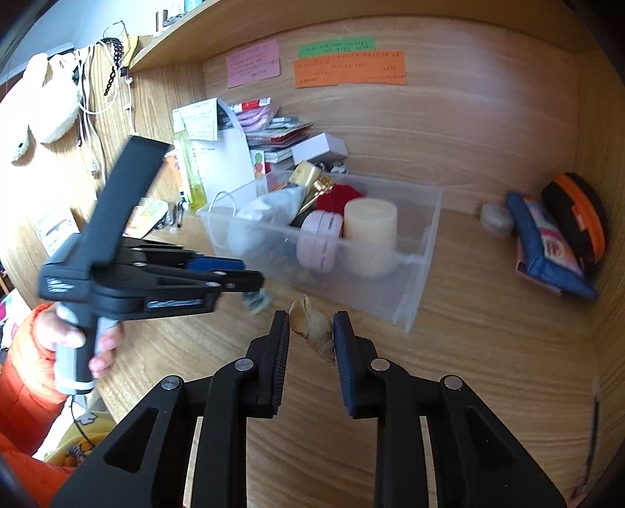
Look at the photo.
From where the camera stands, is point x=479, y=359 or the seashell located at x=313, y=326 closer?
The seashell located at x=313, y=326.
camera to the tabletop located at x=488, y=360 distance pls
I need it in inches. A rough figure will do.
Approximately 6 inches.
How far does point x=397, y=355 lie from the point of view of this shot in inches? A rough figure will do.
Approximately 7 inches.
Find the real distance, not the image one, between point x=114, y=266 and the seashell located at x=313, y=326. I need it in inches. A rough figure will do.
Approximately 5 inches.
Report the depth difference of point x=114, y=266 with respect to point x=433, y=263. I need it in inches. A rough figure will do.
Approximately -6 inches.
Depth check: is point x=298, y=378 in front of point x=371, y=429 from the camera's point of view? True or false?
False.
